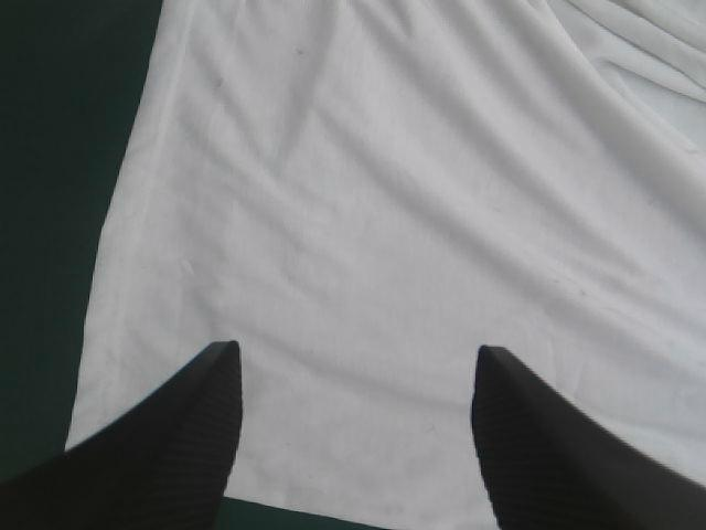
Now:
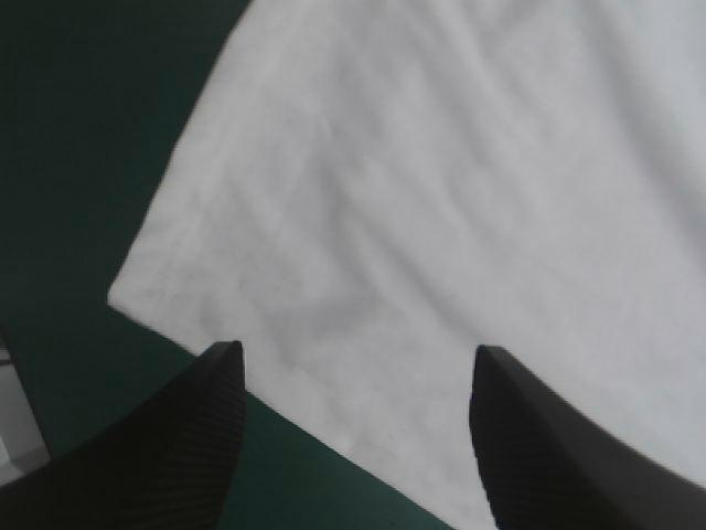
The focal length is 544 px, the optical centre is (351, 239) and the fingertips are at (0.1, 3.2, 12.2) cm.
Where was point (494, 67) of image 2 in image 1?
[285, 183]
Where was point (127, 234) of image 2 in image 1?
[68, 402]
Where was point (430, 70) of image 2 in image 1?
[244, 201]
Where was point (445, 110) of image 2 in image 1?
[263, 224]
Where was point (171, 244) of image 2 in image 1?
[102, 397]
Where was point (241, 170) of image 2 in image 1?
[137, 321]
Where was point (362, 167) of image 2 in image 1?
[220, 284]
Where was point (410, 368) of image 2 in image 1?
[306, 417]
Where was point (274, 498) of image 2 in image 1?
out of view
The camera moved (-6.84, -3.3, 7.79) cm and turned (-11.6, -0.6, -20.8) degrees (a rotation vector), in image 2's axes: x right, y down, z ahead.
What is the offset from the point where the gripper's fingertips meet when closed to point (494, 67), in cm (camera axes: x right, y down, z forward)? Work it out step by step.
Same point in image 1: (285, 183)
Lens distortion: small
Without the rotation = (285, 183) rotated by (11.6, 0.6, 20.8) degrees = (333, 50)
Shift in x = 333 - 494 = -161 px
Pixels from centre = 333 - 351 = -18 px
Depth = (focal length * move right - pixels from centre * move ahead) / shift = (544 * (-6.84) - (-18) * 7.79) / (-161) = (-3720.96 - (-140.22)) / (-161) = -3580.74 / (-161) = 22.2 cm
Right of the camera = (x - centre x) * depth / focal length = (494 - 351) * 22.2 / 544 = 5.8 cm
Down from the camera = (y - centre y) * depth / focal length = (67 - 239) * 22.2 / 544 = -7.0 cm
From the fingertips = (right, down, depth) - fingertips = (5.8, -7.0, 22.2) - (0.1, 3.2, 12.2) = (5.7, -10.2, 10.0) cm
Between the fingers? no
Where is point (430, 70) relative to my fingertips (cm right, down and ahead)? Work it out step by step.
Same point in image 1: (244, 201)
Lens distortion: small
Without the rotation = (244, 201) rotated by (11.6, 0.6, 20.8) degrees = (287, 53)
Shift in x = 287 - 430 = -143 px
Pixels from centre = 287 - 351 = -64 px
Depth = (focal length * move right - pixels from centre * move ahead) / shift = (544 * (-6.84) - (-64) * 7.79) / (-143) = (-3720.96 - (-498.56)) / (-143) = -3222.4 / (-143) = 22.5 cm
Right of the camera = (x - centre x) * depth / focal length = (430 - 351) * 22.5 / 544 = 3.3 cm
Down from the camera = (y - centre y) * depth / focal length = (70 - 239) * 22.5 / 544 = -7.0 cm
From the fingertips = (right, down, depth) - fingertips = (3.3, -7.0, 22.5) - (0.1, 3.2, 12.2) = (3.2, -10.2, 10.3) cm
Between the fingers? no
